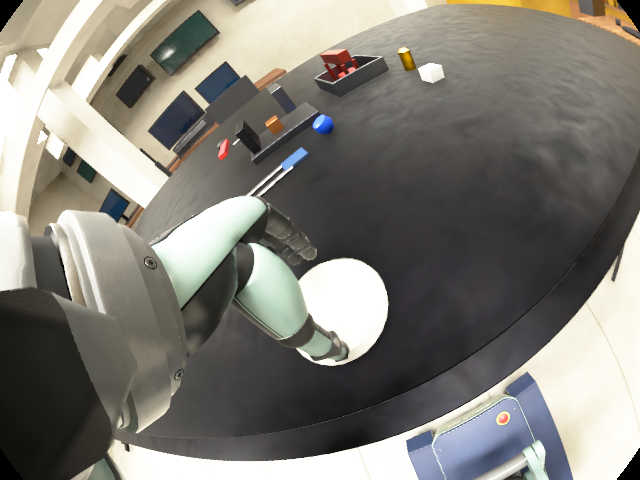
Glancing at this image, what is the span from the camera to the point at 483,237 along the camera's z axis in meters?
0.164

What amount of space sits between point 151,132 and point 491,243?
3.734m

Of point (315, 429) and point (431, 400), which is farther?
point (315, 429)

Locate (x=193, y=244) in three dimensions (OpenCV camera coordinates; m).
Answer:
(-0.041, 0.001, 0.067)

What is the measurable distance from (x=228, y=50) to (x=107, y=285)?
16.788 ft

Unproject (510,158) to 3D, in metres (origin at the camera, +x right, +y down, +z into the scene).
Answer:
(0.208, -0.089, 0.179)

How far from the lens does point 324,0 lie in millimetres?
2797

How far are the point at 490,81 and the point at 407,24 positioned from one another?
87.2 centimetres

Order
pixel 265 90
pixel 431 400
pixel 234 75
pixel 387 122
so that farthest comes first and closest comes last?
pixel 234 75
pixel 265 90
pixel 387 122
pixel 431 400

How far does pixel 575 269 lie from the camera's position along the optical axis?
128 millimetres

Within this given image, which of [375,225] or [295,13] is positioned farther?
[295,13]

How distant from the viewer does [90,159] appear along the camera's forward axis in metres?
1.236

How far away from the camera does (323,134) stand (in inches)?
15.62

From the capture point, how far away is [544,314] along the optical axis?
0.134m

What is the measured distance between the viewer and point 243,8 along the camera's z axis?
101.36 inches

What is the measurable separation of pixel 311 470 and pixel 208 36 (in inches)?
218.31

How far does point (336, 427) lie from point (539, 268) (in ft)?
0.795

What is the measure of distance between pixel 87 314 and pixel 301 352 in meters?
0.202

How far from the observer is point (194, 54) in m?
2.878

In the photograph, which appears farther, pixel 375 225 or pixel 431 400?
pixel 375 225

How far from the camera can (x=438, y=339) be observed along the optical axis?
147 millimetres

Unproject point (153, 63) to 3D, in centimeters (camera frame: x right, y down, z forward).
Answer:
(-327.7, -347.4, 270.4)

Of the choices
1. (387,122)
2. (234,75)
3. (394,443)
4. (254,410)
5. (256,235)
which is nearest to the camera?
(256,235)
